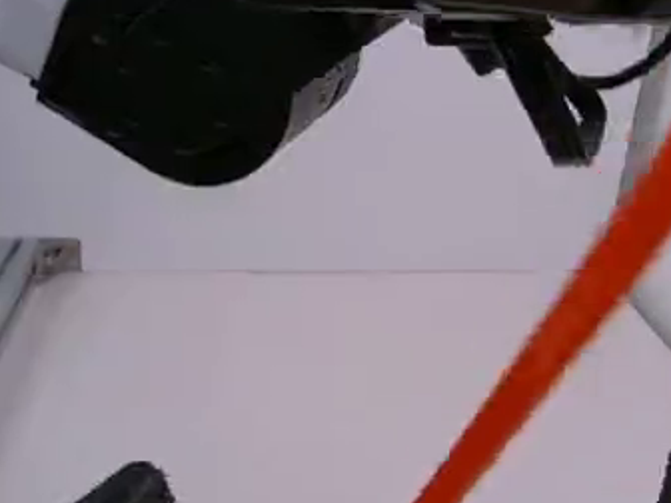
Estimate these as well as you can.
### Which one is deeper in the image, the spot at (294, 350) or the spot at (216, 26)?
The spot at (294, 350).

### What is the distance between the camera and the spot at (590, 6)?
3.5 inches.

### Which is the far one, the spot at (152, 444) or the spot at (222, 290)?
The farther one is the spot at (222, 290).

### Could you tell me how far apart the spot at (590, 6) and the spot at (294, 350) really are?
About 27.3 inches apart.

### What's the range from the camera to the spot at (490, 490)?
About 23.9 inches from the camera.

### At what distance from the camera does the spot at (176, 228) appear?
I'd estimate 34.3 inches.

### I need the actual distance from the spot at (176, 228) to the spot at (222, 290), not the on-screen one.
Roughly 3.3 inches in a straight line.

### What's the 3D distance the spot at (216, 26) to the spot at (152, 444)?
Close to 20.0 inches.

